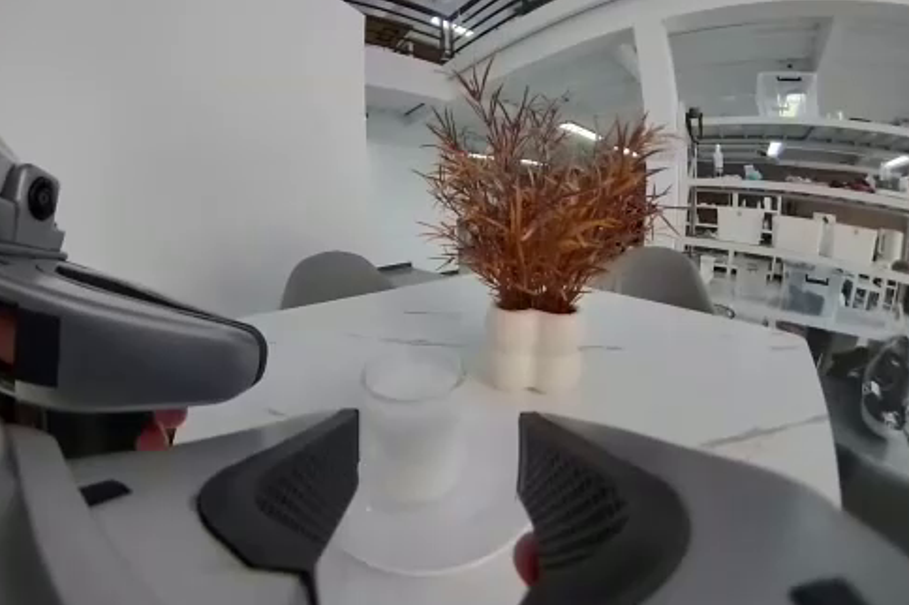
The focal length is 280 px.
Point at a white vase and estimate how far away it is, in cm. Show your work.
Pixel: (511, 333)
Opposite edges: (487, 347), (534, 350)
Size in pixels = √((534 - 487)² + (350 - 347)²) = 47 px
Real size ≈ 4.2 cm
Depth = focal length · real size / size in pixels = 280 · 4.2 / 47 = 25.0 cm
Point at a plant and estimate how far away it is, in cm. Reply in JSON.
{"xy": [515, 220], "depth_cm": 19.4}
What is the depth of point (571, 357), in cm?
22.3
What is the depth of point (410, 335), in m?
0.410
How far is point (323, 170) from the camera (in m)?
1.235
